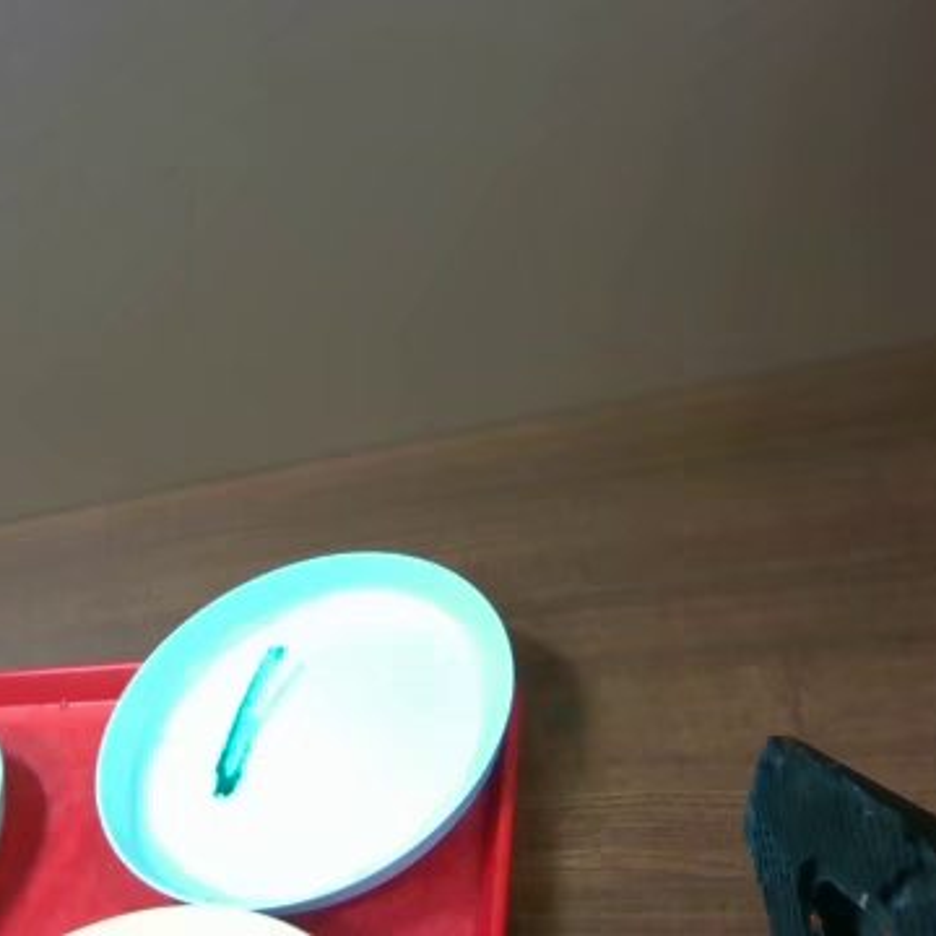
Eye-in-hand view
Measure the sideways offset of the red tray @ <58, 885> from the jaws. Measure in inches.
Left 4.6 inches
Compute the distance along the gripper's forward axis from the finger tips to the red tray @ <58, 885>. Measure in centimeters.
Roughly 16.7 centimeters
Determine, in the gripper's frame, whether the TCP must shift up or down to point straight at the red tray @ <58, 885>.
Down
